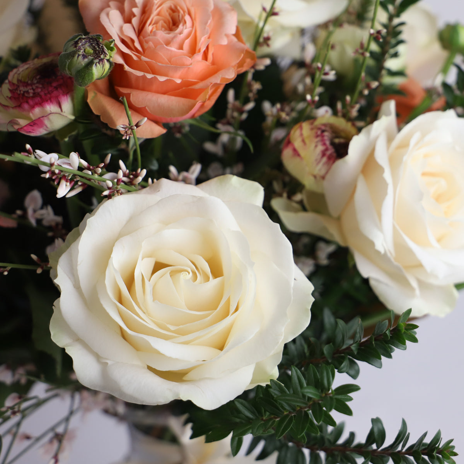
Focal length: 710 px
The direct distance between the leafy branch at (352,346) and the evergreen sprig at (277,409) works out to 1.5 inches.
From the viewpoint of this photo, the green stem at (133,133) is 10.5 inches away.
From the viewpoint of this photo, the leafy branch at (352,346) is 10.9 inches away.
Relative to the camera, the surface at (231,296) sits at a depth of 10.2 inches.
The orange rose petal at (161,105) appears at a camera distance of 10.8 inches.
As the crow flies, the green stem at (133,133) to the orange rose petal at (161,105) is 0.7 inches.
